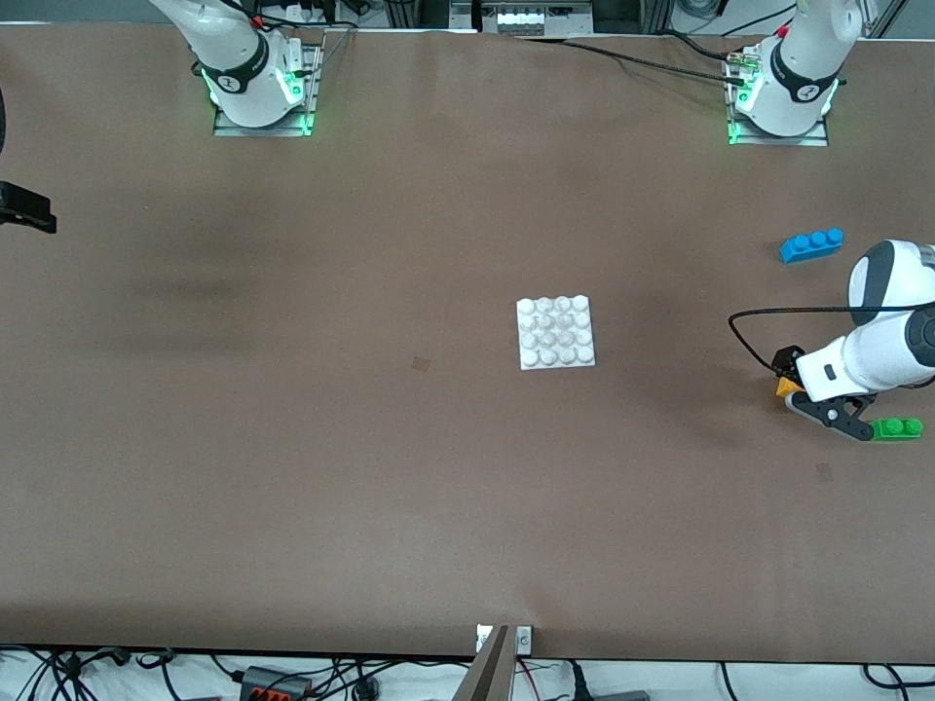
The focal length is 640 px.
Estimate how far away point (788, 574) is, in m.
0.987
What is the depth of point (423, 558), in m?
1.005
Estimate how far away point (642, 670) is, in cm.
95.8
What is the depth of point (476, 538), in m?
1.014
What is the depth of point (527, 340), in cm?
110.6
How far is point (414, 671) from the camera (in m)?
0.960
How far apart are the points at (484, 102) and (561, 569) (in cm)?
89.6
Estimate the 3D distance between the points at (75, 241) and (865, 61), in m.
1.607
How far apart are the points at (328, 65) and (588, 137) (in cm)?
56.2
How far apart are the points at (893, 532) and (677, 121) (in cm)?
84.1
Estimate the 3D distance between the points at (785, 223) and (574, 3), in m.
1.481
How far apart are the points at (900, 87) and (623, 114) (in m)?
0.573
